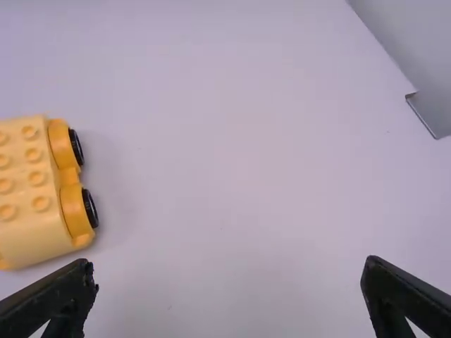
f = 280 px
Q1. Can you confirm the yellow lego build at (49, 221) lies to the right of the end effector?
[A] Yes
[B] No
A1. [B] No

